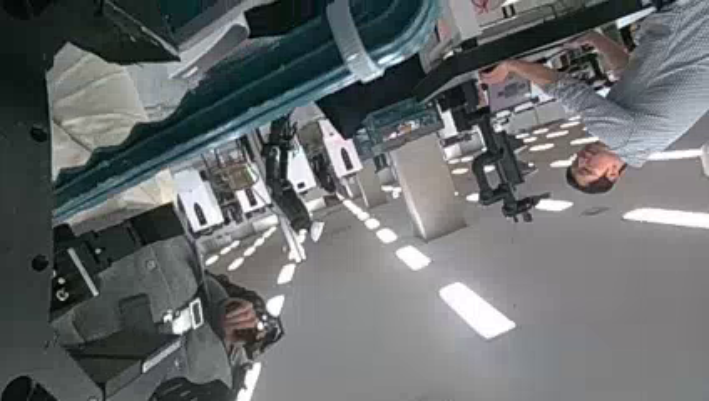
<question>From the camera's viewpoint, is the spot at pixel (437, 328) closer in than the spot at pixel (584, 32)? Reply YES or NO.</question>
<answer>NO</answer>
<question>What is the depth value of the spot at pixel (550, 346), in m?</question>
<answer>2.55</answer>
<question>Measure how much further back the spot at pixel (626, 243) is relative to the spot at pixel (530, 383). Measure in m.</question>
<answer>1.21</answer>
<question>Find the distance between the spot at pixel (619, 243) and the camera. Measure in m.</question>
<answer>3.55</answer>
<question>Kindly provide the distance between the spot at pixel (626, 243) and the spot at pixel (619, 243). Measure in m.</question>
<answer>0.06</answer>
<question>Please estimate how far the spot at pixel (437, 328) lies from the spot at pixel (460, 294). Measure in m.</question>
<answer>0.60</answer>
